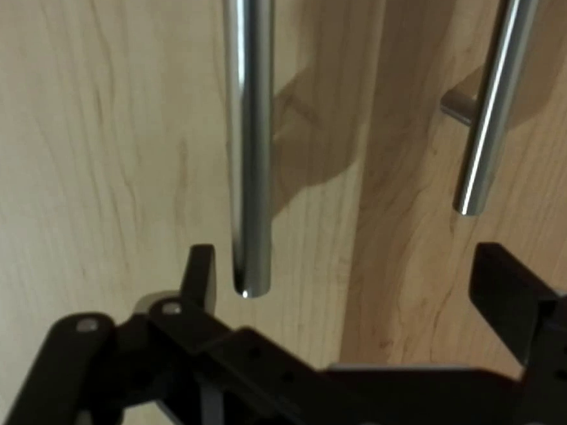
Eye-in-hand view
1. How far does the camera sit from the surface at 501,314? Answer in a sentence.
The surface at 501,314 is at a depth of 14.5cm.
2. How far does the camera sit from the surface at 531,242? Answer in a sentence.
The surface at 531,242 is at a depth of 25.7cm.
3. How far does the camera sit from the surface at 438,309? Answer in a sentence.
The surface at 438,309 is at a depth of 26.6cm.
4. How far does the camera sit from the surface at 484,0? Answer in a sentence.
The surface at 484,0 is at a depth of 18.1cm.
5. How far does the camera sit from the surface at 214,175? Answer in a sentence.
The surface at 214,175 is at a depth of 15.5cm.
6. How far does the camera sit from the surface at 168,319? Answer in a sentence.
The surface at 168,319 is at a depth of 10.9cm.
